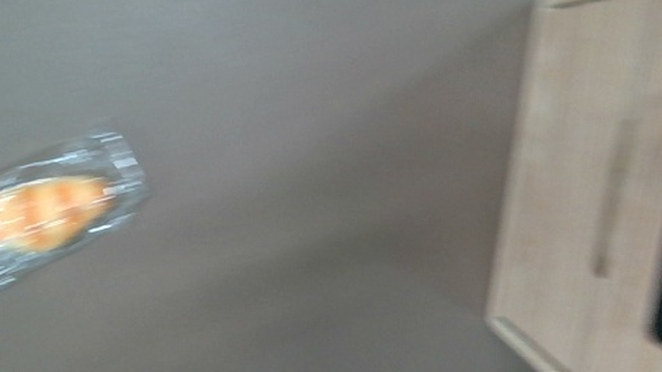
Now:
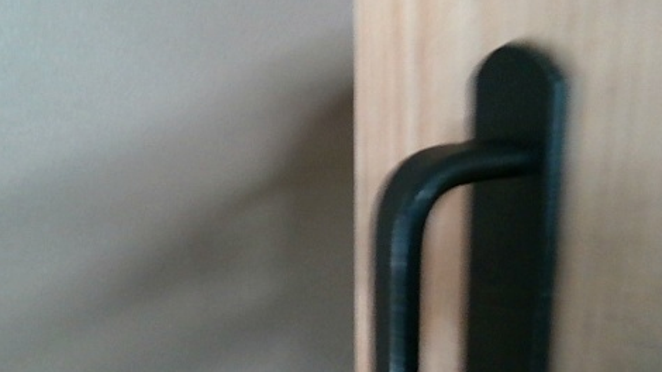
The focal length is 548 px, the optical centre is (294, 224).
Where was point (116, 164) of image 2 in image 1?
[278, 76]
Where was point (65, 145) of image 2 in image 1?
[250, 59]
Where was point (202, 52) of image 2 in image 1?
[344, 10]
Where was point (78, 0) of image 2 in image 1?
out of view
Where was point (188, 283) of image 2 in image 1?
[309, 167]
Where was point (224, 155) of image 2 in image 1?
[348, 82]
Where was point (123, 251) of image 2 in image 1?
[272, 135]
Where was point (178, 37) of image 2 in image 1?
out of view
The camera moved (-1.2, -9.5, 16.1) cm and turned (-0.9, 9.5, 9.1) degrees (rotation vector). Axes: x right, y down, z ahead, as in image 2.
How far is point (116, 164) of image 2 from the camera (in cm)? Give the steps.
In image 1: (278, 76)
Lens distortion: small
With the camera's turn undone = (278, 76) rotated by (0.9, -9.5, -9.1) degrees = (161, 75)
Parallax in y = 75 − 164 = -89 px
Pixels from centre = 75 − 224 = -149 px
Depth = (focal length × move down − pixels from centre × move ahead) ÷ parallax = (548 × (-9.5) − (-149) × 16.1) ÷ (-89) = (-5206 − (-2398.9)) ÷ (-89) = -2807.1 ÷ (-89) = 31.5 cm
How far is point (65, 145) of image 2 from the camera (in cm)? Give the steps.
In image 1: (250, 59)
Lens distortion: small
With the camera's turn undone = (250, 59) rotated by (0.9, -9.5, -9.1) degrees = (129, 61)
Parallax in y = 61 − 145 = -84 px
Pixels from centre = 61 − 224 = -163 px
Depth = (focal length × move down − pixels from centre × move ahead) ÷ parallax = (548 × (-9.5) − (-163) × 16.1) ÷ (-84) = (-5206 − (-2624.3)) ÷ (-84) = -2581.7 ÷ (-84) = 30.7 cm
